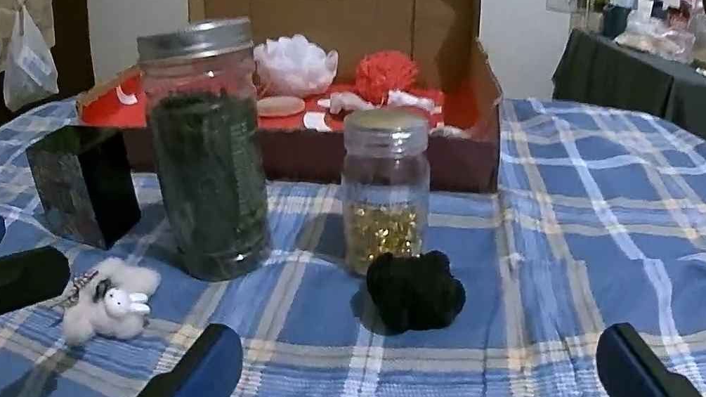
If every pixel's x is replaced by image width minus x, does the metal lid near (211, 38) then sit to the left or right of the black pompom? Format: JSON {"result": "right"}
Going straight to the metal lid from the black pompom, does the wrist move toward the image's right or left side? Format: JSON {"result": "left"}
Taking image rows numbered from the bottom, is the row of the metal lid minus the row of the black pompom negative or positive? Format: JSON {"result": "positive"}
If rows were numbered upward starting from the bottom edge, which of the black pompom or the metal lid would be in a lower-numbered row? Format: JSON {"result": "the black pompom"}
